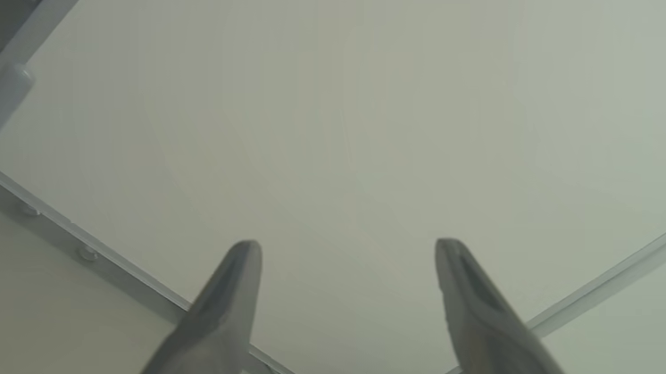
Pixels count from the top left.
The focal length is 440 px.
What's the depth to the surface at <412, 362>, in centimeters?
90.3
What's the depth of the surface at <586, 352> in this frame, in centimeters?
91.3
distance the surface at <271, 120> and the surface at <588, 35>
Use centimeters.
46.0
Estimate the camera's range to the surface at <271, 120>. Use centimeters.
62.8
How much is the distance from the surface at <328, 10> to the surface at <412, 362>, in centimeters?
70.7
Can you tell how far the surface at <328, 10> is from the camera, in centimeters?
55.8
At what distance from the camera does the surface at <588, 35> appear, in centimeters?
58.9
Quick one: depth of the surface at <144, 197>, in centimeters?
67.8
